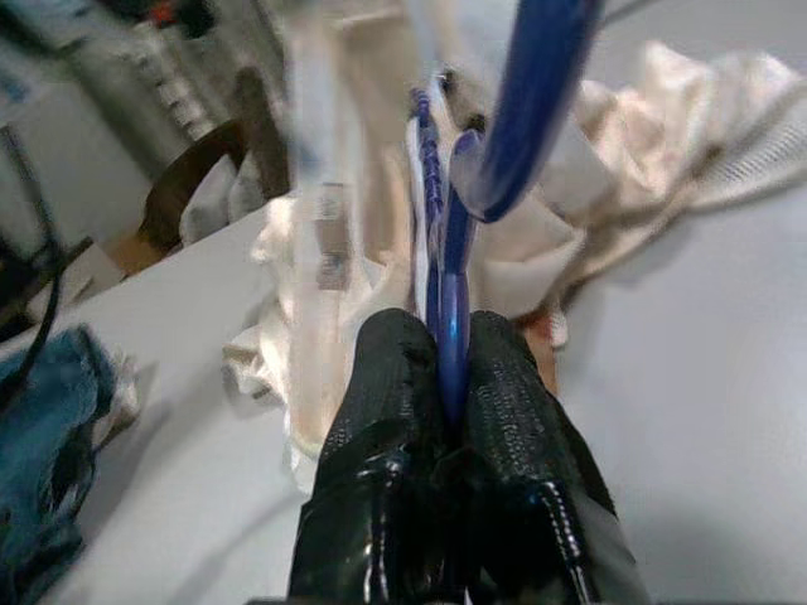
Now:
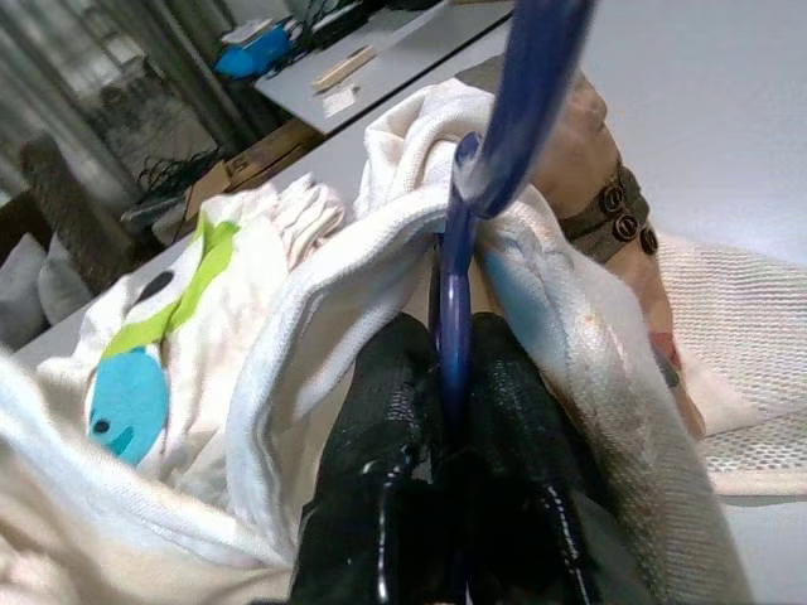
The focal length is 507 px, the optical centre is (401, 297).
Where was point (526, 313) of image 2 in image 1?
moved
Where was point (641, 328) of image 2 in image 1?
moved
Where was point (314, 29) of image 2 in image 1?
out of view
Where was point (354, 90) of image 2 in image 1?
hidden
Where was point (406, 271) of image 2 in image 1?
moved
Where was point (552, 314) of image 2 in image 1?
moved
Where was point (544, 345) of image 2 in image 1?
moved
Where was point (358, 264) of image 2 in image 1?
moved
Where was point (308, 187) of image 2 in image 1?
hidden
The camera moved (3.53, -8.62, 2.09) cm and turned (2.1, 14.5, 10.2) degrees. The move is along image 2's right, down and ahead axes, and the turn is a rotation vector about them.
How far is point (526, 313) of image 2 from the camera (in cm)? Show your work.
In image 1: it moved, so can't triangulate
Depth by eye ~ 8.1 cm
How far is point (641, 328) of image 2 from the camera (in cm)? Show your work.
In image 1: it moved, so can't triangulate
Depth by eye ~ 7.9 cm
